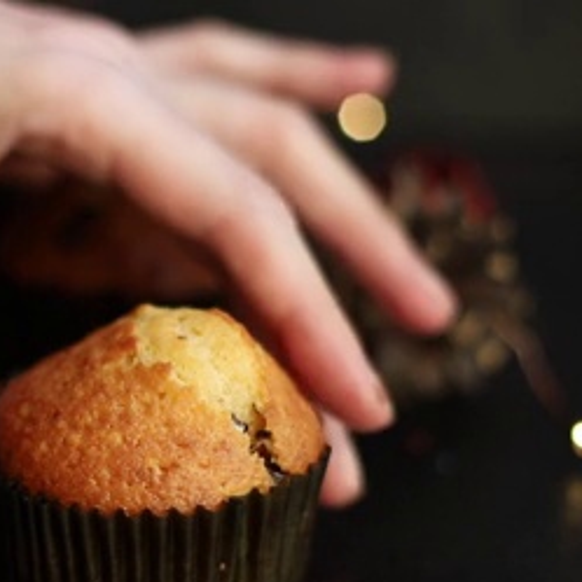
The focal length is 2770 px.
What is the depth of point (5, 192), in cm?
61.6
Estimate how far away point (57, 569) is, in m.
0.515
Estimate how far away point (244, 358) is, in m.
0.510
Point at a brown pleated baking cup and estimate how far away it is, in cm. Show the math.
Position in the image: (153, 562)
Endpoints: (3, 548), (307, 566)
Apparent size = √((307 − 3)² + (566 − 548)²) = 305 px
Actual size ≈ 5.6 cm
Depth = focal length × actual size ÷ apparent size = 2770 × 5.6 ÷ 305 = 50.9 cm
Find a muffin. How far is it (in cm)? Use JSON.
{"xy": [153, 480], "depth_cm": 50.1}
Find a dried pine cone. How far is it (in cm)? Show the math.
Position in the image: (470, 272)
Endpoints: (433, 153), (463, 393)
Apparent size = √((463 − 433)² + (393 − 153)²) = 242 px
Actual size ≈ 5.4 cm
Depth = focal length × actual size ÷ apparent size = 2770 × 5.4 ÷ 242 = 61.8 cm
